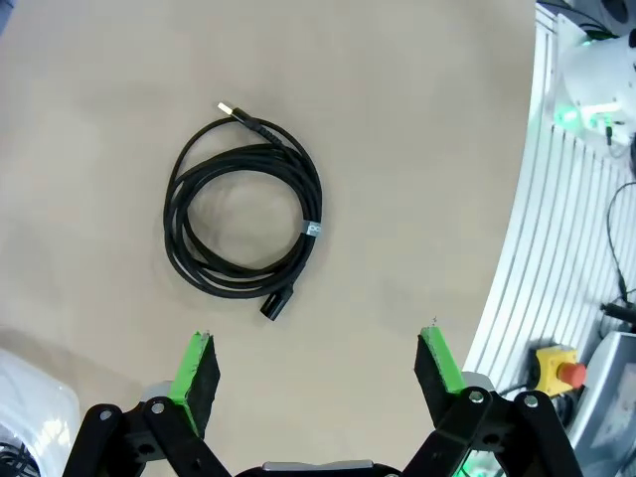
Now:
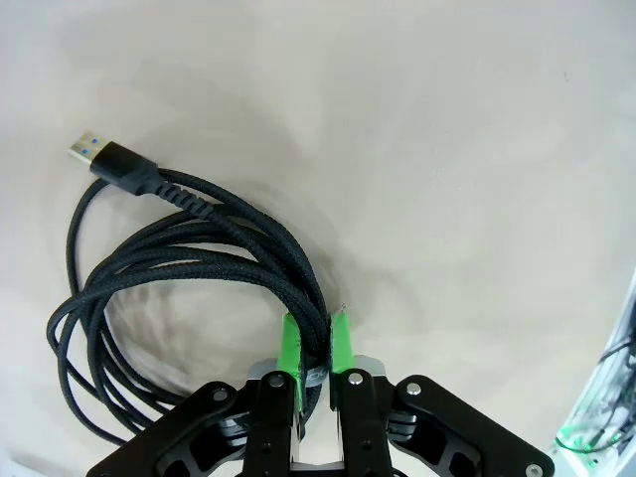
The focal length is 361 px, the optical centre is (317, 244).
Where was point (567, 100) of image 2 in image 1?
[453, 144]
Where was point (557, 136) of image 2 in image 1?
[446, 159]
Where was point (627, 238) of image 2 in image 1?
[491, 227]
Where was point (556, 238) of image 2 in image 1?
[443, 212]
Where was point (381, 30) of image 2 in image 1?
[373, 96]
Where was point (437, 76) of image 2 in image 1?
[392, 120]
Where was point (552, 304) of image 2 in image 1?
[441, 253]
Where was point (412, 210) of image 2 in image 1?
[371, 174]
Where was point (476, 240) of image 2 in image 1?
[399, 198]
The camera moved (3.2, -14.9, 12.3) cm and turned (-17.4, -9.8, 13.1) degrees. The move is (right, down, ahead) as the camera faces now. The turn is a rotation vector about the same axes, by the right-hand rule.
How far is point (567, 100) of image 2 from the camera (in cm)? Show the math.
In image 1: (453, 144)
Lens distortion: too large to triangulate
Estimated depth ≈ 12.1 cm
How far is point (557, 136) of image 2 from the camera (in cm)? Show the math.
In image 1: (446, 159)
Lens distortion: too large to triangulate
Estimated depth ≈ 12.8 cm
